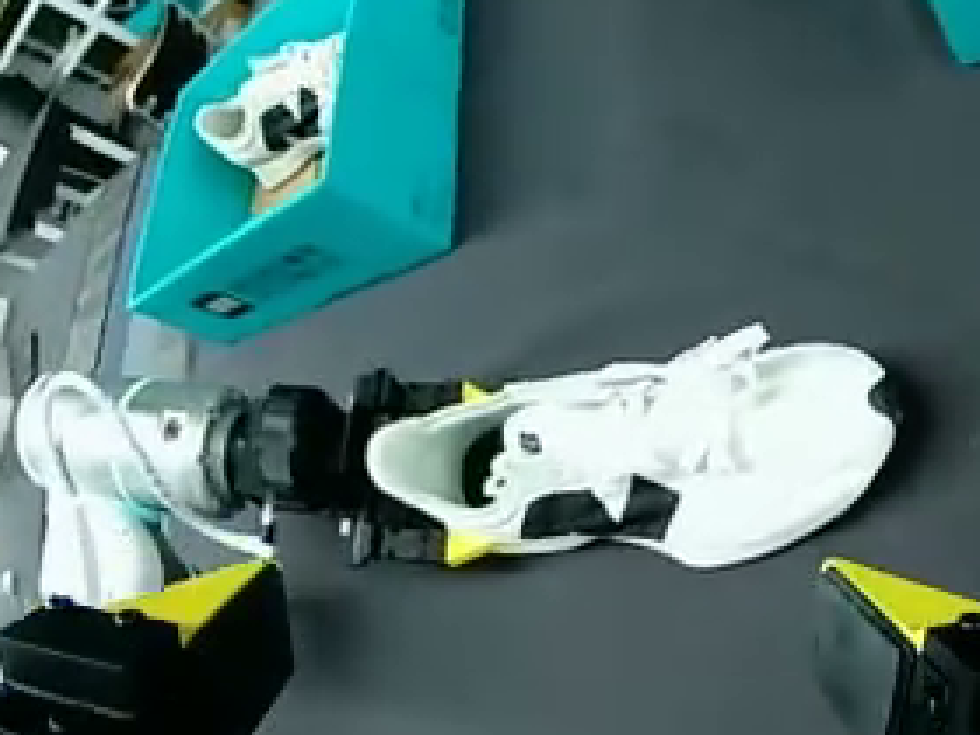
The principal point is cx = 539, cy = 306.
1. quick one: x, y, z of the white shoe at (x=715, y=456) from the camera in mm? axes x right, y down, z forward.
[76, 73, 341]
